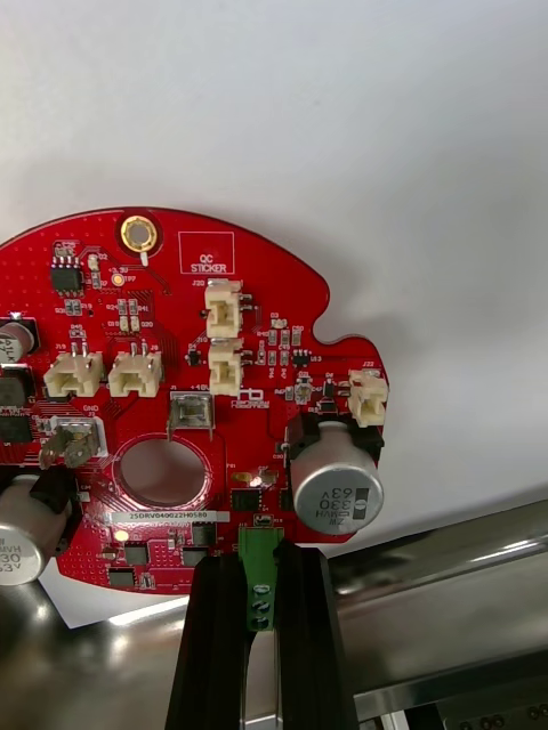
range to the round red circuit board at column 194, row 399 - 9.3 cm
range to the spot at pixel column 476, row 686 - 11.1 cm
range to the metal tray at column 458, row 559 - 12.2 cm
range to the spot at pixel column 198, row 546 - 10.8 cm
